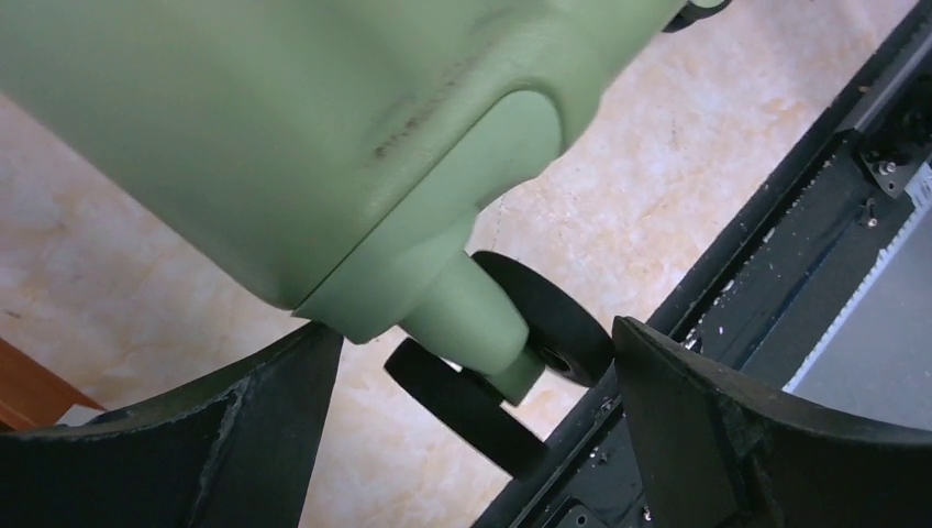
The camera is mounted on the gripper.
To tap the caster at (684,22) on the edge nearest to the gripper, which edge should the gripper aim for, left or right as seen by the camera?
left
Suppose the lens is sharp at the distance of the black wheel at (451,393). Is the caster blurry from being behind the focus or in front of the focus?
behind the focus
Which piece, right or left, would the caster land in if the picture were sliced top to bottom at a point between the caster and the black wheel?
right
